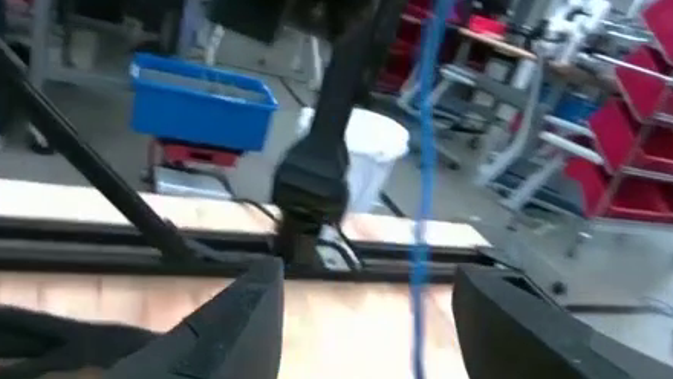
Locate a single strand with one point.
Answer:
(422,211)

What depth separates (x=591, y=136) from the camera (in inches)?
107.75

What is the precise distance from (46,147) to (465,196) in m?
2.476

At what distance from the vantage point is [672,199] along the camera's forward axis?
3.260 meters

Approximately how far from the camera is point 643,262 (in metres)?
3.259

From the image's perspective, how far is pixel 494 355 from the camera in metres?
0.085

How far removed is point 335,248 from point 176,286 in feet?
0.642

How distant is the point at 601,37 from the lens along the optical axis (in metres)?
3.169

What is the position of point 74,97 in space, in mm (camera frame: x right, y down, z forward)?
(-1476, -520, 2741)

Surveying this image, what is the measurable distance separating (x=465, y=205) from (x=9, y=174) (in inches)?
97.37

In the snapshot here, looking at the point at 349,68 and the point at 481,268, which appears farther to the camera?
the point at 481,268

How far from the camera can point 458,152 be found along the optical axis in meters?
4.147

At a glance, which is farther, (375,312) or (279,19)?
(375,312)

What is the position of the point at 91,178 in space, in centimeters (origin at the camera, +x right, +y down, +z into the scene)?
(-22.9, -1.1, 45.4)

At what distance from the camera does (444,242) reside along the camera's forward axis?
2.587 feet

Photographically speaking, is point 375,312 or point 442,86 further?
point 442,86

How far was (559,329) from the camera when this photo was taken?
75mm

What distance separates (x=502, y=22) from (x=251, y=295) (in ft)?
15.189
